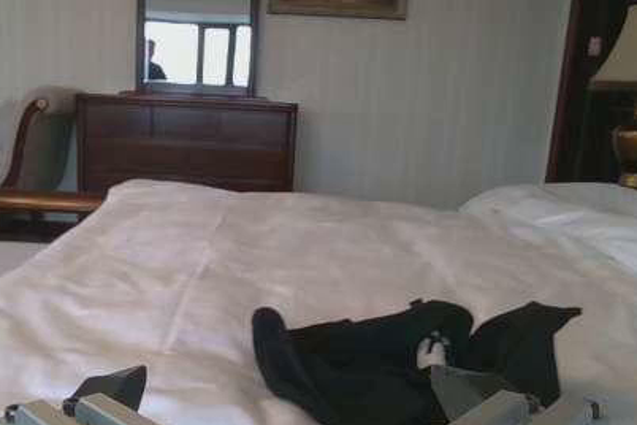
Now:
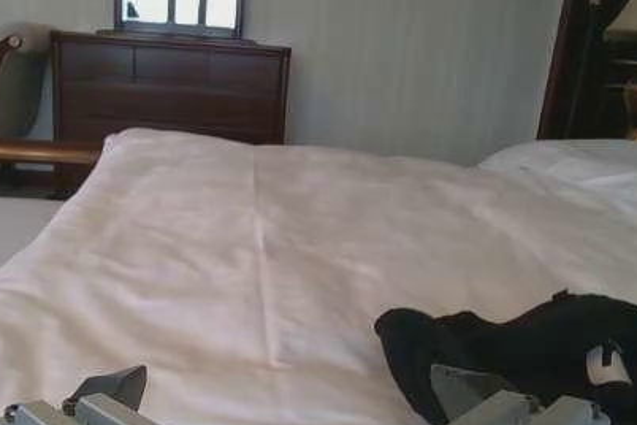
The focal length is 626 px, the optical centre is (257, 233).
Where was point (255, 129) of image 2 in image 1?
[266, 179]
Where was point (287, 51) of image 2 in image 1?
[295, 106]
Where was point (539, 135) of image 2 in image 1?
[546, 179]
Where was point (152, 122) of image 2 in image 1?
[164, 175]
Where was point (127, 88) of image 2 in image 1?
[145, 143]
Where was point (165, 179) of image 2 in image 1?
[144, 221]
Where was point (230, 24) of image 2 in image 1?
[244, 83]
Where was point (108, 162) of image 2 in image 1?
[103, 208]
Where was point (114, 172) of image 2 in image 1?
[103, 215]
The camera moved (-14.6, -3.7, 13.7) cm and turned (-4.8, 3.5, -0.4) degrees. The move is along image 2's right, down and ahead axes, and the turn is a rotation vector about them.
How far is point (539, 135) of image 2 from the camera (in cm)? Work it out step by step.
Match in image 1: (546, 179)
Lens distortion: small
With the camera's turn undone = (546, 179) rotated by (4.8, -3.5, 0.4) degrees = (504, 130)
Disparity in x = 504 - 539 = -35 px
Pixels from centre = 504 - 257 = 247 px
Depth = (focal length * move right - pixels from centre * move ahead) / disparity = (626 * (-14.6) - 247 * 13.7) / (-35) = (-9139.6 - 3383.9) / (-35) = -12523.5 / (-35) = 357.8 cm
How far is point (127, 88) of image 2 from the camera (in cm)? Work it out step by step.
Match in image 1: (145, 143)
Lens distortion: small
With the camera's turn undone = (145, 143) rotated by (4.8, -3.5, 0.4) degrees = (104, 86)
Disparity in x = 104 - 127 = -23 px
Pixels from centre = 104 - 257 = -153 px
Depth = (focal length * move right - pixels from centre * move ahead) / disparity = (626 * (-14.6) - (-153) * 13.7) / (-23) = (-9139.6 - (-2096.1)) / (-23) = -7043.5 / (-23) = 306.2 cm
